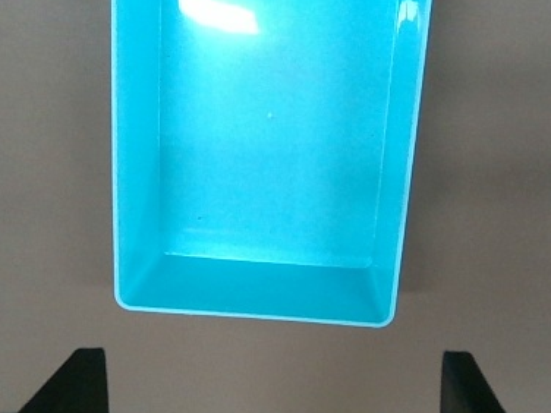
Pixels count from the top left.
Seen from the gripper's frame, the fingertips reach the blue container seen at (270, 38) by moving 2.7 centimeters to the left, 15.1 centimeters up and 38.3 centimeters forward.
